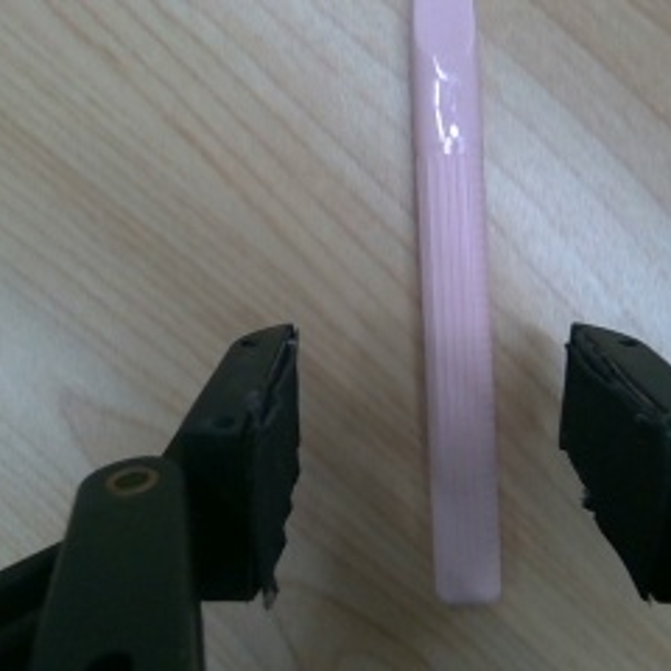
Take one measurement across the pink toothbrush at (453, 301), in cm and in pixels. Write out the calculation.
Physical size: about 1.2 cm
Edges: (422, 303), (487, 300)
Apparent size = sqrt((487 - 422)^2 + (303 - 300)^2) = 65 px
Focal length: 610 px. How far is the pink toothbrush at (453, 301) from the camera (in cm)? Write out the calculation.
Distance = focal length * physical size / apparent size = 610 * 1.2 / 65 = 11.3 cm
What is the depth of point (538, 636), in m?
0.121
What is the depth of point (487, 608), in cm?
12.2
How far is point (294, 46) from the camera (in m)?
0.117
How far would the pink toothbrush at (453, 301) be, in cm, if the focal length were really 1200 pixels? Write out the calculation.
Distance = focal length * physical size / apparent size = 1200 * 1.2 / 65 = 22.2 cm
